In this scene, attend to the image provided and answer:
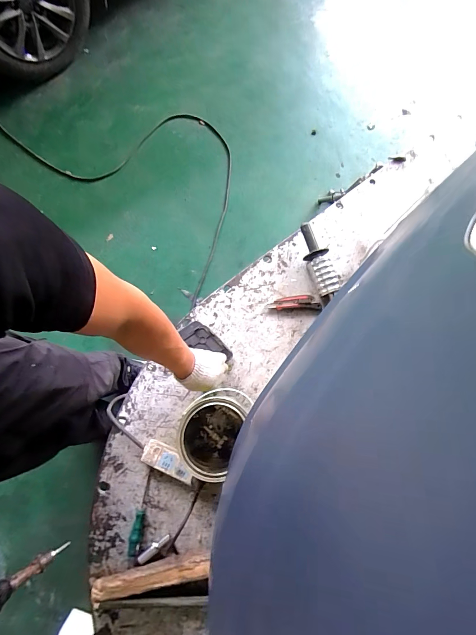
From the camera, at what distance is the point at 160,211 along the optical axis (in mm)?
1666

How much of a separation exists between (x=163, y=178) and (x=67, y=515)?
1.555 m

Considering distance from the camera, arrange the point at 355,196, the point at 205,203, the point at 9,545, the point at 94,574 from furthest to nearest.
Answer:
the point at 205,203, the point at 9,545, the point at 355,196, the point at 94,574

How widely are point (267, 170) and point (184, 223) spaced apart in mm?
557

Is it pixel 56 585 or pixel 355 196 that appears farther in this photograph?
pixel 56 585

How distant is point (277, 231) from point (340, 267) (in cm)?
68.1

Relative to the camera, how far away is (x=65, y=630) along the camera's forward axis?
3.647ft

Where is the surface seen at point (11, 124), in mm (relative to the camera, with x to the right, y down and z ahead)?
(-1129, -966, 1538)

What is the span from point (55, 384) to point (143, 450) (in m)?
0.256

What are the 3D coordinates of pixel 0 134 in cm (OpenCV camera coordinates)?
(-118.7, -92.0, 154.4)

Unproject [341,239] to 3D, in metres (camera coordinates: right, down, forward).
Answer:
(0.314, -0.239, 0.930)

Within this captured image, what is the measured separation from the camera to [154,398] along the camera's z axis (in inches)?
31.83

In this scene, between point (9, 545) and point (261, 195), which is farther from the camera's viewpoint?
point (261, 195)

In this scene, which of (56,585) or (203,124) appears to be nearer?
(56,585)

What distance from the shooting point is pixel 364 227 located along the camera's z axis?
954mm

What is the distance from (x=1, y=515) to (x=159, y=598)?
2.856 ft

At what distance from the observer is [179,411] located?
0.803m

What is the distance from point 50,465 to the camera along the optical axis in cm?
127.7

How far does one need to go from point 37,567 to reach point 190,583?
29.5 cm

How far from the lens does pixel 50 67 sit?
1538 mm

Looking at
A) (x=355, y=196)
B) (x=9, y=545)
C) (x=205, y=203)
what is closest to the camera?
(x=355, y=196)

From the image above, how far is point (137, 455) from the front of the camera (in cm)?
77.5

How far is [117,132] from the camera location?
171.6cm
